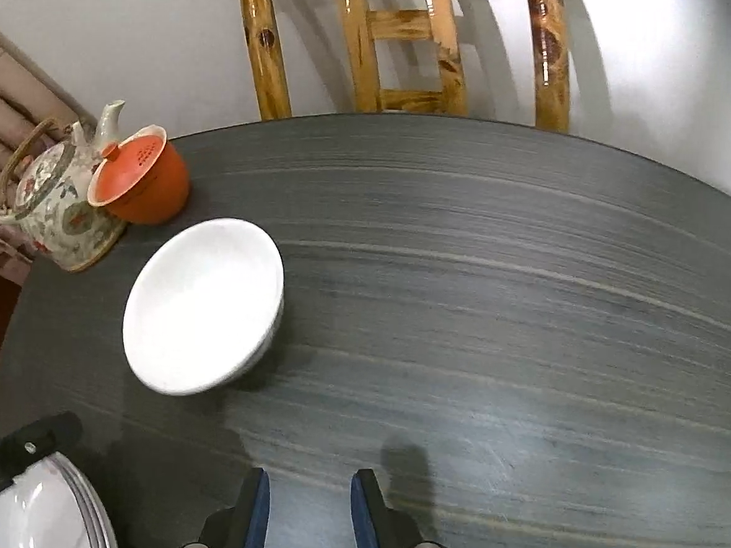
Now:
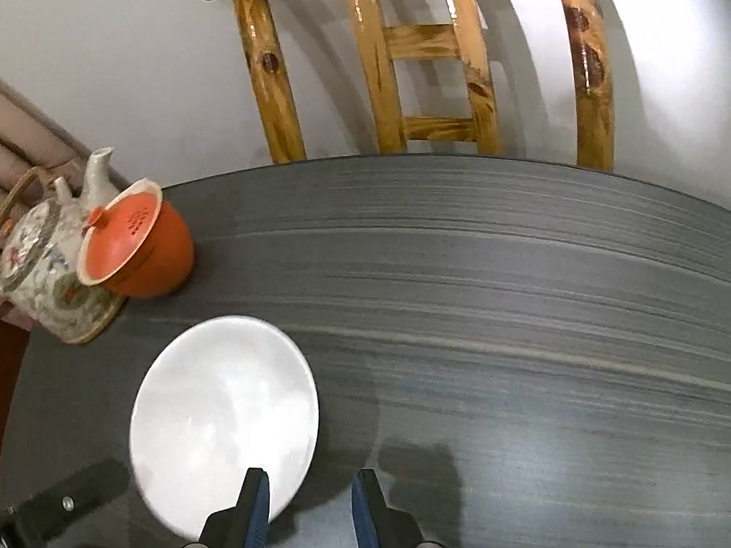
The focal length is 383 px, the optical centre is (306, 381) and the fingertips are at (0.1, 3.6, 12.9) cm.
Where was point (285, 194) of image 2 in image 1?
[272, 142]
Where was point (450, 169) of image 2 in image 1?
[422, 125]
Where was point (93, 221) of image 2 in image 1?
[105, 155]
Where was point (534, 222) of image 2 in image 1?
[496, 166]
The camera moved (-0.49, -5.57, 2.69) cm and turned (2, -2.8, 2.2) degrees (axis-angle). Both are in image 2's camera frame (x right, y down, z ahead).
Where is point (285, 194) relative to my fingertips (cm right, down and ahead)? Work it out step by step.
In image 1: (272, 142)
Lens distortion: too large to triangulate
Depth by eye ≈ 27.6 cm
Right of the camera ≈ -1.7 cm
Down from the camera ≈ -14.8 cm
From the fingertips = (right, down, depth) − fingertips = (-1.7, -14.8, 27.6) − (0.1, 3.6, 12.9) = (-1.8, -18.4, 14.7) cm
Between the fingers? no
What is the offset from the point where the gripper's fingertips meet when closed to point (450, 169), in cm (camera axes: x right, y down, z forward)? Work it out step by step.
In image 1: (422, 125)
Lens distortion: too large to triangulate
Depth by eye ≈ 22.8 cm
Right of the camera ≈ 10.3 cm
Down from the camera ≈ -15.1 cm
From the fingertips = (right, down, depth) − fingertips = (10.3, -15.1, 22.8) − (0.1, 3.6, 12.9) = (10.2, -18.7, 9.9) cm
Between the fingers? no
